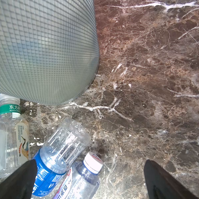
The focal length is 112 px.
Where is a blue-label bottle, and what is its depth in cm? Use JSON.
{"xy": [56, 160], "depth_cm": 17.9}
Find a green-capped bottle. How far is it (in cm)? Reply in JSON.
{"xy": [7, 142], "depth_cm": 21.1}
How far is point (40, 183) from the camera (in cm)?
17.7
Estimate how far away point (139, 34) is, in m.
0.26
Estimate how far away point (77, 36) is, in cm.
14.5
